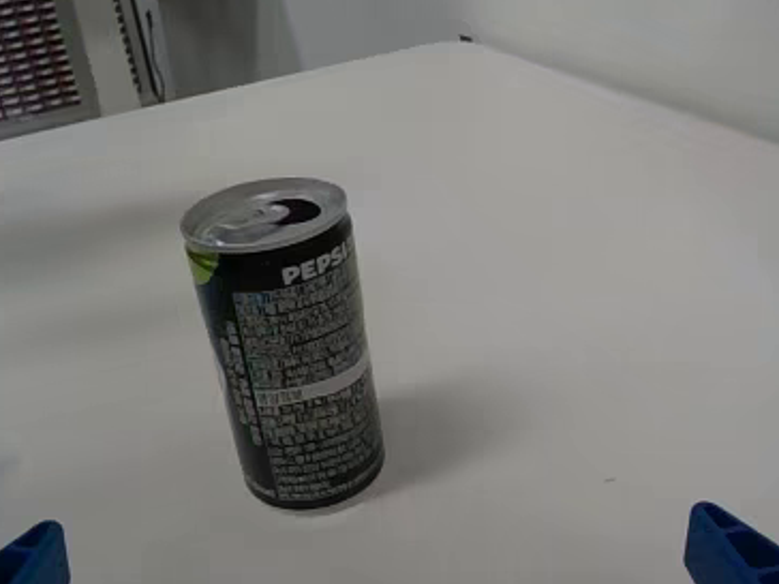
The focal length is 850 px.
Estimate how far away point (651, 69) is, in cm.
64.3
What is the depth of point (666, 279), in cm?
40.3
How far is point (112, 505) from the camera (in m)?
0.306
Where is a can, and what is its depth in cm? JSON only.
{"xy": [287, 341], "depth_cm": 25.7}
